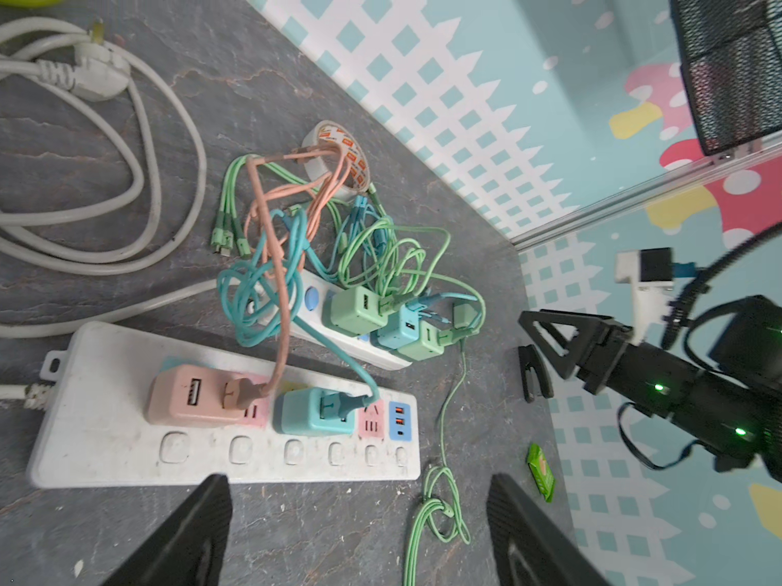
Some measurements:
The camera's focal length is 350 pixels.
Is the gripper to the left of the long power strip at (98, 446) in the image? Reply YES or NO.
NO
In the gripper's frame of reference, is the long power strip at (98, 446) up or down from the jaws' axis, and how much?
down by 2.2 in
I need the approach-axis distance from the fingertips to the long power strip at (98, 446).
about 2.5 in
